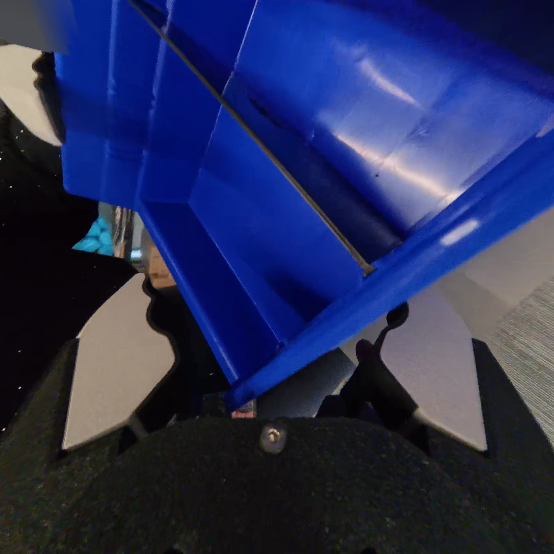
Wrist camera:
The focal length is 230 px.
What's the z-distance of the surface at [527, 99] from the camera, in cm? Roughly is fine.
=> 9 cm.
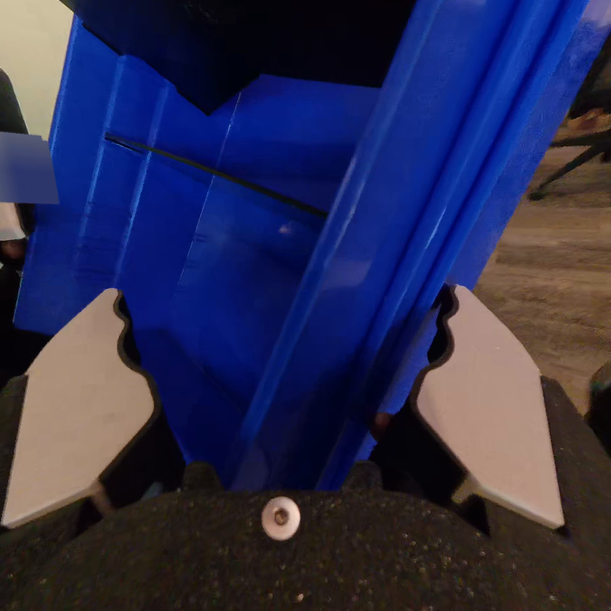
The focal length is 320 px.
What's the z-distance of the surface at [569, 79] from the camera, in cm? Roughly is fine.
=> 12 cm.
